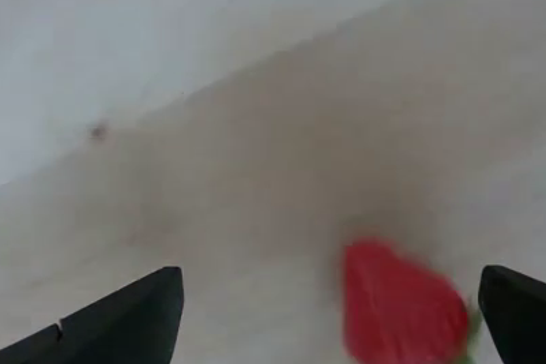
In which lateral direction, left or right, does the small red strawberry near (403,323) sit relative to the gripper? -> Right.
